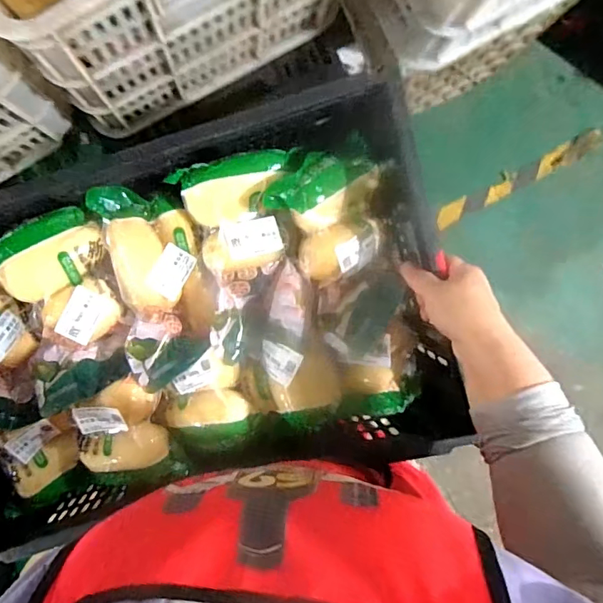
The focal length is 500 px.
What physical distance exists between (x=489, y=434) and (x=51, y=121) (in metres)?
0.672

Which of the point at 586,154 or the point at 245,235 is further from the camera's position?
the point at 586,154

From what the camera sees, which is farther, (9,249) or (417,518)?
(9,249)

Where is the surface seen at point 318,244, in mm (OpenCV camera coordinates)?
(12, -64, 580)

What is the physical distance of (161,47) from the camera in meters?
0.566

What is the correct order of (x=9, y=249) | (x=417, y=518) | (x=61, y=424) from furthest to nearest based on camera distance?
(x=61, y=424)
(x=9, y=249)
(x=417, y=518)

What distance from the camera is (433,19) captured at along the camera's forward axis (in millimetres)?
694

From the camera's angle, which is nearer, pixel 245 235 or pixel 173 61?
pixel 245 235

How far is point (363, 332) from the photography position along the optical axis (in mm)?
577

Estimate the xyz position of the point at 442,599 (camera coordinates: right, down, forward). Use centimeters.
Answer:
(5.9, 13.3, 23.3)

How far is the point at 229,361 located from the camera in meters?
0.584

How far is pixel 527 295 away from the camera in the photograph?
4.723 feet

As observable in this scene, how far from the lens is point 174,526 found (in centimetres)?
26.9

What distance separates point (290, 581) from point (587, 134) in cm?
151.3

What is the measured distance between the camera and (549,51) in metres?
1.385

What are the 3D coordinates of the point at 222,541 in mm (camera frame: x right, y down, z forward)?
(-44, 127, 254)

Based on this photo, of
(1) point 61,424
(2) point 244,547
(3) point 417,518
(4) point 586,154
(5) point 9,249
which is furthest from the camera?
(4) point 586,154

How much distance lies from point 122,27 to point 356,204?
31.5cm

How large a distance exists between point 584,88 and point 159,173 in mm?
1272

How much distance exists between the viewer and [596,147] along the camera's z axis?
4.704ft

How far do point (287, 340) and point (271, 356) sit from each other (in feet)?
0.087

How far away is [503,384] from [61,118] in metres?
0.659

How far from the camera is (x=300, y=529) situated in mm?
264
